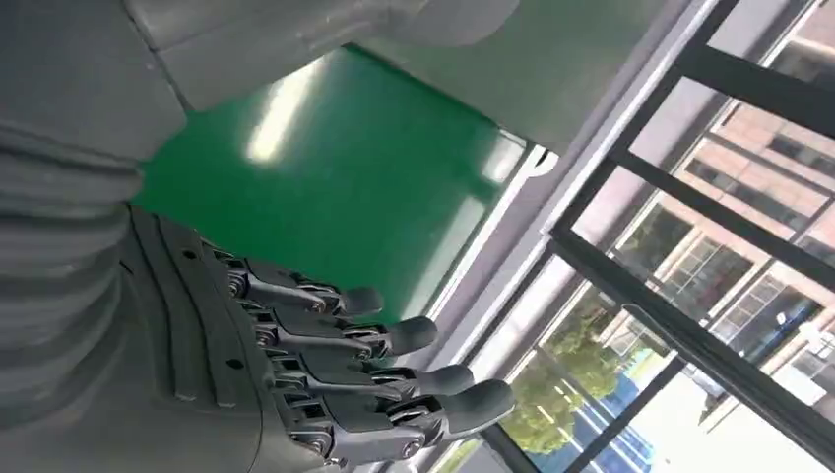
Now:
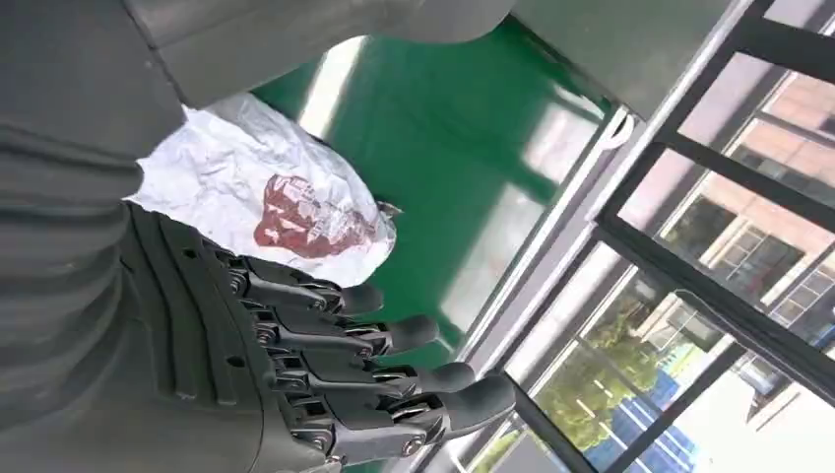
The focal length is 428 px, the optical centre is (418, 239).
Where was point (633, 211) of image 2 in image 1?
[588, 224]
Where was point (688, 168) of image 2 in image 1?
[642, 183]
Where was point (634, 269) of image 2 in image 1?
[588, 281]
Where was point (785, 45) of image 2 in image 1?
[728, 73]
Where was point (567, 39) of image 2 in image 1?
[458, 85]
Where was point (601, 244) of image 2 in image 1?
[555, 257]
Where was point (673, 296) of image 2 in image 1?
[623, 308]
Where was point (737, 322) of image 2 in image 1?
[679, 337]
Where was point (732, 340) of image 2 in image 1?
[676, 353]
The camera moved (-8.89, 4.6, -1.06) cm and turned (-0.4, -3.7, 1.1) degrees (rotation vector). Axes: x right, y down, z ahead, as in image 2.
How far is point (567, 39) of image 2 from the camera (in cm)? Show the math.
In image 1: (458, 85)
Lens distortion: small
Corrected for the turn = (458, 85) rotated by (0.4, 3.7, -1.1) degrees = (483, 79)
Disparity in x = 483 - 567 = -84 px
Pixels from centre = 483 - 418 = 65 px
Depth = (focal length * move right - pixels from centre * move ahead) / disparity = (428 * (-8.89) - 65 * (-1.06)) / (-84) = (-3804.92 - (-68.9)) / (-84) = -3736.02 / (-84) = 44.5 cm
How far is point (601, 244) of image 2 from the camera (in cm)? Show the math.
In image 1: (555, 257)
Lens distortion: small
Corrected for the turn = (555, 257) rotated by (0.4, 3.7, -1.1) degrees = (586, 251)
Disparity in x = 586 - 601 = -15 px
Pixels from centre = 586 - 418 = 168 px
Depth = (focal length * move right - pixels from centre * move ahead) / disparity = (428 * (-8.89) - 168 * (-1.06)) / (-15) = (-3804.92 - (-178.08)) / (-15) = -3626.84 / (-15) = 241.8 cm
